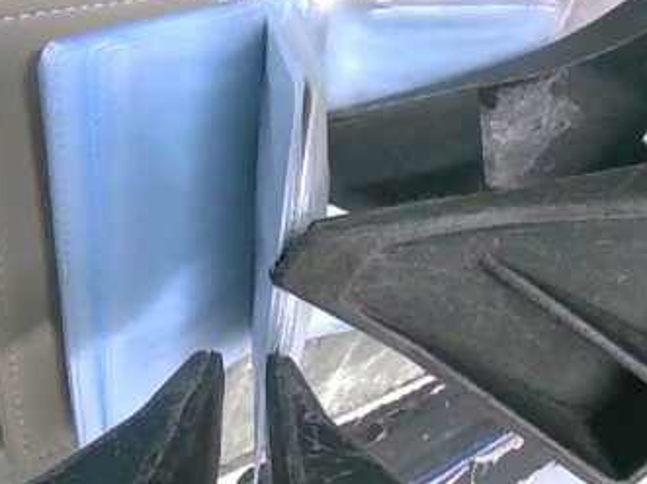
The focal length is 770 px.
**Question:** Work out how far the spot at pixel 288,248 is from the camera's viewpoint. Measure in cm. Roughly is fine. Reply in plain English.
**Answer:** The z-distance from the camera to the spot at pixel 288,248 is 14 cm.

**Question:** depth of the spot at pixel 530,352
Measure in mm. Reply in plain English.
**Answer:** Along the camera's viewing axis, the spot at pixel 530,352 is 148 mm out.

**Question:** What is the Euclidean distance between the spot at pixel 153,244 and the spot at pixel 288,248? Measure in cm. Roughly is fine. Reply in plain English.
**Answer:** Measured point to point, the spot at pixel 153,244 and the spot at pixel 288,248 are 4 cm apart.

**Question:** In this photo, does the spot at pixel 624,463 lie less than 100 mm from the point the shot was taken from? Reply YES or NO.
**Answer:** NO.

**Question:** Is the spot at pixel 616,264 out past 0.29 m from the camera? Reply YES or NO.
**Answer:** NO.

